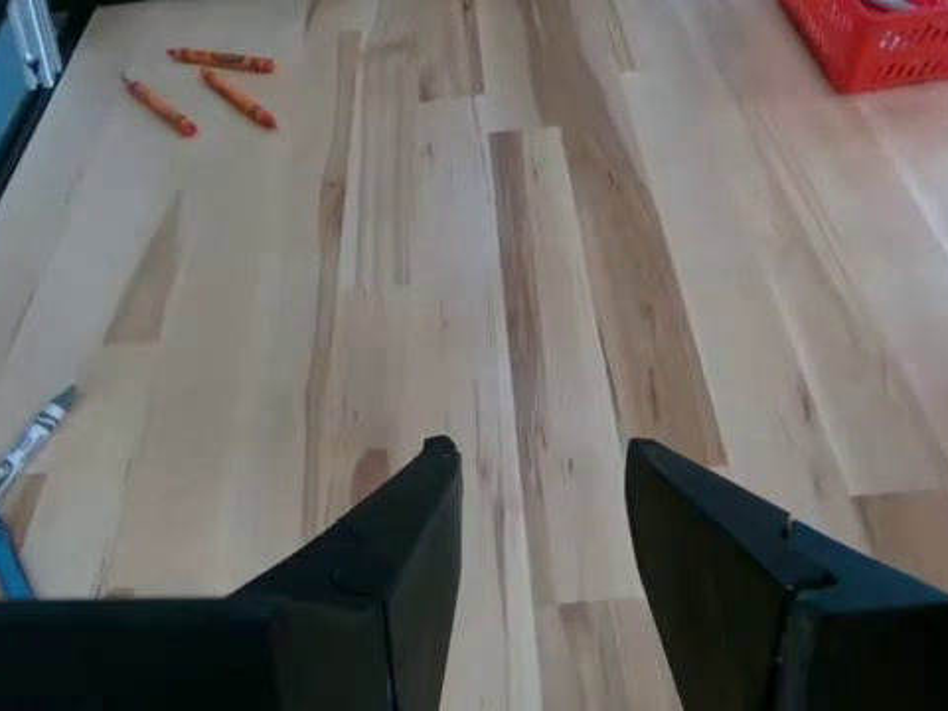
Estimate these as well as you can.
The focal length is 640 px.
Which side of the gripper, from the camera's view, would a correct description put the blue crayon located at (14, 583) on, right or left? Left.
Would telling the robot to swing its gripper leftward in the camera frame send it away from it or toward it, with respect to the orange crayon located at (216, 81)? Toward it.
